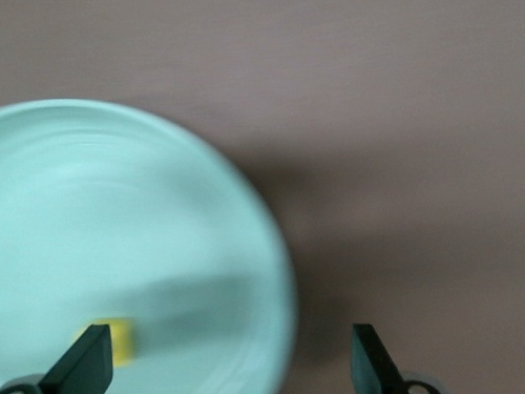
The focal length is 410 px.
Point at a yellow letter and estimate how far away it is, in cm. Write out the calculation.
Position in the image: (121, 338)
Opposite edges: (111, 318), (131, 361)
Size in pixels = √((131 − 111)² + (361 − 318)²) = 47 px
Real size ≈ 2.5 cm
Distance from the camera = focal length × real size / size in pixels = 410 × 2.5 / 47 = 21.8 cm
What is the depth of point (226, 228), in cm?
19.6
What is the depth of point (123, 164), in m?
0.20
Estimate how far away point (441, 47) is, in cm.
19.5
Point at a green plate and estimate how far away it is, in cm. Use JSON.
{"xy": [77, 218], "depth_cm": 20.2}
